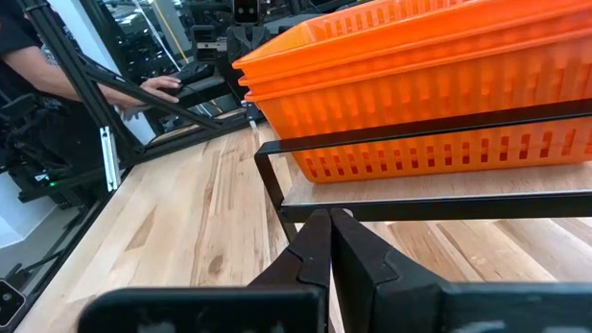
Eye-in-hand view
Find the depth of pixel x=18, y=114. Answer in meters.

0.703 meters.

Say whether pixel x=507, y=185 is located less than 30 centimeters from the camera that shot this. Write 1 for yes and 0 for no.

1

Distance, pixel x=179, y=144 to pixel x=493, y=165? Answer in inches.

28.1 inches.

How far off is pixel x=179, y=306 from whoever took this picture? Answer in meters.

0.034 meters.

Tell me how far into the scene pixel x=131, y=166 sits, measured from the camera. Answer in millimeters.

760 millimeters.

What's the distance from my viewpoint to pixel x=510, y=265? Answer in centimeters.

25.9 centimeters.

